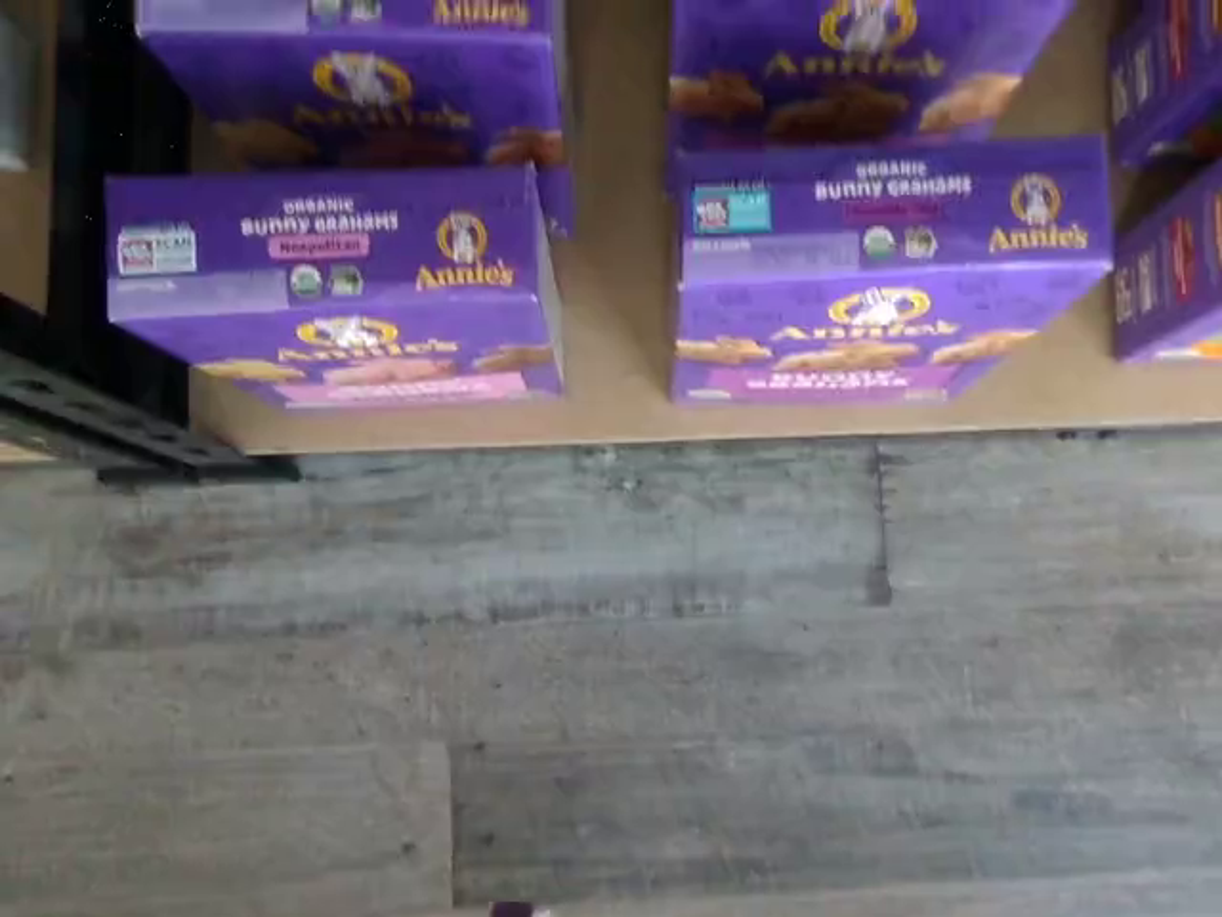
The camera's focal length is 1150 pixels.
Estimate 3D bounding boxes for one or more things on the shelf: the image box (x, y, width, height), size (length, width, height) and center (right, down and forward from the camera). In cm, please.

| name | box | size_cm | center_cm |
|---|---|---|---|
| purple cracker box | [107, 166, 454, 243] | [13.9, 4.9, 20.3] | [-8.8, -5.5, 47.0] |
| purple cracker box | [674, 138, 437, 265] | [13.5, 5.4, 20.1] | [9.3, -6.1, 46.8] |

